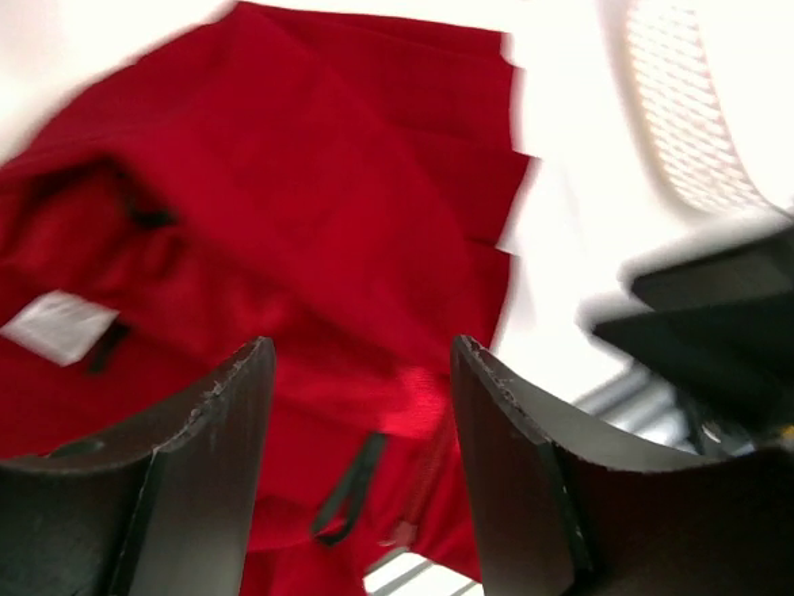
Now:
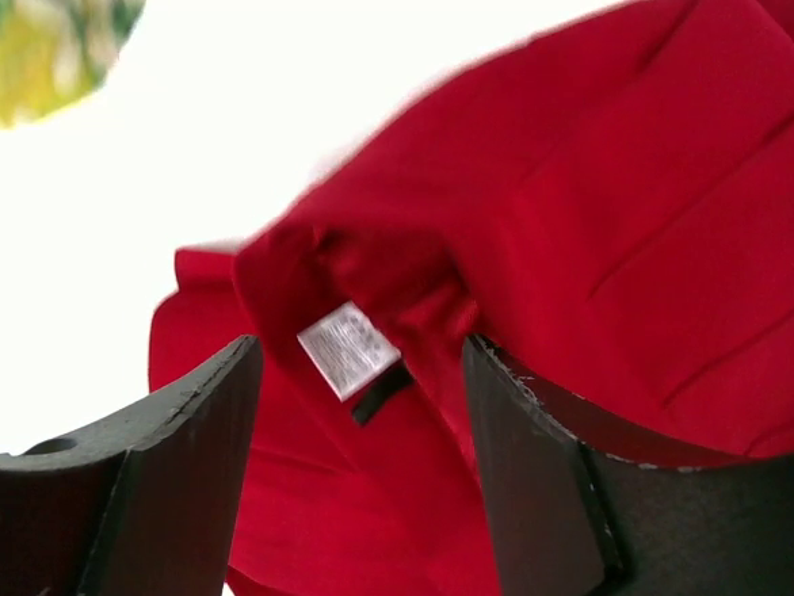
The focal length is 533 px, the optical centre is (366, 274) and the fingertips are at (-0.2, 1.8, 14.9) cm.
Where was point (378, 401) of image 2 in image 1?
[108, 354]
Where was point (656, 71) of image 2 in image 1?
[232, 61]
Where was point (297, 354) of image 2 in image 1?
[5, 343]
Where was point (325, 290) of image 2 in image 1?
[21, 287]
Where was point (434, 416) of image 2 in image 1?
[167, 349]
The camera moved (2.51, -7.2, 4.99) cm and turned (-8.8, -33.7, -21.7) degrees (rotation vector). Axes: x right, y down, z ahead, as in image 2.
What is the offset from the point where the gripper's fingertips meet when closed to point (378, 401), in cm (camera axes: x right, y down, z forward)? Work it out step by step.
In image 1: (108, 354)
Lens distortion: small
Corrected for the turn = (108, 354) rotated by (8.8, 33.7, 21.7) degrees = (439, 233)
Shift in y = 233 - 401 = -168 px
Pixels from centre = 233 - 274 = -41 px
Depth = (focal length · move down - pixels from centre · move ahead) / shift = (533 · (-7.2) - (-41) · 4.99) / (-168) = (-3837.6 - (-204.59)) / (-168) = -3633.01 / (-168) = 21.6 cm
Right of the camera = (x - centre x) · depth / focal length = (378 - 366) · 21.6 / 533 = 0.5 cm
Down from the camera = (y - centre y) · depth / focal length = (401 - 274) · 21.6 / 533 = 5.1 cm
Offset = (right, down, depth) - fingertips = (0.5, 5.1, 21.6) - (-0.2, 1.8, 14.9) = (0.7, 3.3, 6.7) cm
Between the fingers? no
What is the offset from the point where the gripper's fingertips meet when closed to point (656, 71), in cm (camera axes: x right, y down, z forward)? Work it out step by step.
In image 1: (232, 61)
Lens distortion: small
Corrected for the turn = (232, 61) rotated by (8.8, 33.7, 21.7) degrees = (676, -38)
Shift in y = -38 - 71 = -109 px
Pixels from centre = -38 - 274 = -312 px
Depth = (focal length · move down - pixels from centre · move ahead) / shift = (533 · (-7.2) - (-312) · 4.99) / (-109) = (-3837.6 - (-1556.88)) / (-109) = -2280.72 / (-109) = 20.9 cm
Right of the camera = (x - centre x) · depth / focal length = (656 - 366) · 20.9 / 533 = 11.4 cm
Down from the camera = (y - centre y) · depth / focal length = (71 - 274) · 20.9 / 533 = -8.0 cm
Offset = (right, down, depth) - fingertips = (11.4, -8.0, 20.9) - (-0.2, 1.8, 14.9) = (11.6, -9.8, 6.0) cm
Between the fingers? no
